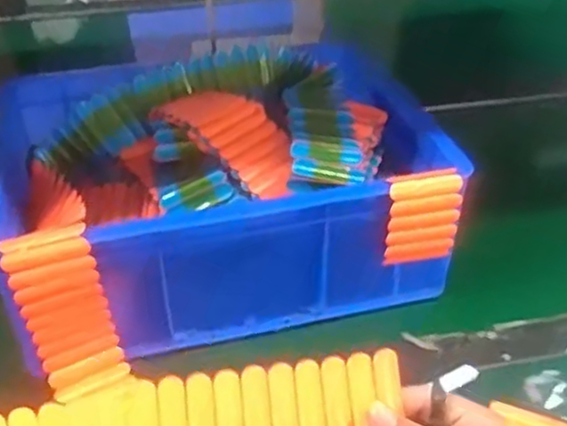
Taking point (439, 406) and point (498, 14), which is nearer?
point (439, 406)

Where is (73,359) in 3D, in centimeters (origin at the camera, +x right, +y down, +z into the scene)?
(-17.2, 12.0, 57.9)

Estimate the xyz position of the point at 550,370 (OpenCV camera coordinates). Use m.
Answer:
(0.228, 0.134, 0.600)

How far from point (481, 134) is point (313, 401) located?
5.371ft

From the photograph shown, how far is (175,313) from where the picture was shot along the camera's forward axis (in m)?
0.612

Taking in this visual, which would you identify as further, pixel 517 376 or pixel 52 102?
pixel 52 102

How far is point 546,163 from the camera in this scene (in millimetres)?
1851

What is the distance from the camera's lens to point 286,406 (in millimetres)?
408

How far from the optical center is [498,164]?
1.917m

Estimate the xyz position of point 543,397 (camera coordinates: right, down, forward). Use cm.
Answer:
(21.4, 15.2, 57.7)

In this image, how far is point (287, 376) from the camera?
1.344 feet

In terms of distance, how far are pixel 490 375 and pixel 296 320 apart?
0.177 metres

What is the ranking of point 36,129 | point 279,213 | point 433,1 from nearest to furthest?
point 279,213 < point 36,129 < point 433,1

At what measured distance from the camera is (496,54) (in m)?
2.082

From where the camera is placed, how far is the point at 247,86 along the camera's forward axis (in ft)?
2.512

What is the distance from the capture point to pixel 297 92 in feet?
2.387

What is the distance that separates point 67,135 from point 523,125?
1431 millimetres

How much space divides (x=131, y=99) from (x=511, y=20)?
5.167ft

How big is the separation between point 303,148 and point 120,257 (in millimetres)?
180

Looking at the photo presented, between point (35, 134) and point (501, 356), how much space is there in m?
0.513

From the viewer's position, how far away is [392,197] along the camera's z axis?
1.897 feet

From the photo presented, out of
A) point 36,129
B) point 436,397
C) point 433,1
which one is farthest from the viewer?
point 433,1

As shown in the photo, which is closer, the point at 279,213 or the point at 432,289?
the point at 279,213
